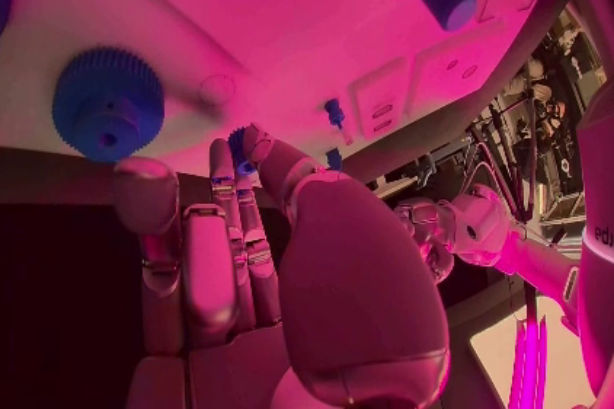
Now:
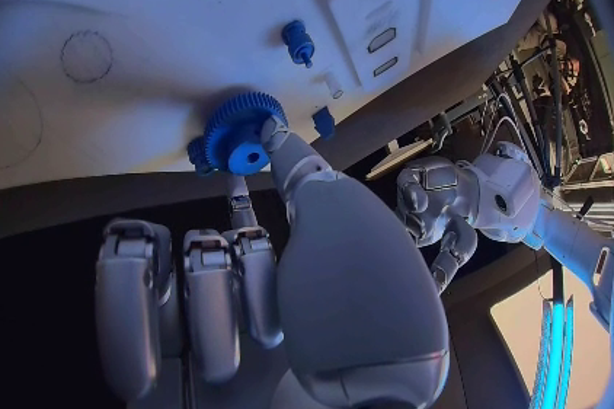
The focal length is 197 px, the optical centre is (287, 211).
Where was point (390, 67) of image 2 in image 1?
[386, 125]
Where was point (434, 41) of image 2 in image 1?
[418, 108]
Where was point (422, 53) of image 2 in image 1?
[409, 115]
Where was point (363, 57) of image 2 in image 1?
[368, 121]
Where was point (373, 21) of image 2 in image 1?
[378, 102]
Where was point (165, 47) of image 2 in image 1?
[261, 101]
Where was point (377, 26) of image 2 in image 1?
[380, 105]
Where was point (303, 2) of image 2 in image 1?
[340, 90]
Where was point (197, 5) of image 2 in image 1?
[289, 85]
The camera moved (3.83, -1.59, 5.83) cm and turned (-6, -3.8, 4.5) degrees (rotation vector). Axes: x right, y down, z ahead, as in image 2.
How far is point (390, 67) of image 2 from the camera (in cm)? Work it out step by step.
In image 1: (386, 125)
Lens distortion: too large to triangulate
Depth ≈ 14.1 cm
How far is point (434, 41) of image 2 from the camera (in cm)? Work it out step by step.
In image 1: (418, 108)
Lens distortion: too large to triangulate
Depth ≈ 12.0 cm
